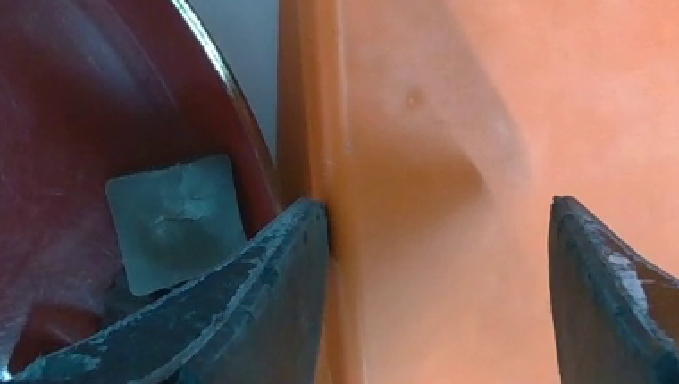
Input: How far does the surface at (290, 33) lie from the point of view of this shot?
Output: 7 in.
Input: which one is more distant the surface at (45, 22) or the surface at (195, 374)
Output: The surface at (45, 22).
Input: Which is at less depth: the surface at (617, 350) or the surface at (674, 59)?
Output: The surface at (617, 350).
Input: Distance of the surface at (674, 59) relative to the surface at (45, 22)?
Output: 5 in.
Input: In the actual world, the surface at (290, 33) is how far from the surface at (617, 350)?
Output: 4 in.
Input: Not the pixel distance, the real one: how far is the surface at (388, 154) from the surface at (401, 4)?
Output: 1 in.
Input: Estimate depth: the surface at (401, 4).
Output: 6 in.
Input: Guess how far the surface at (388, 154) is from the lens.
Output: 6 in.
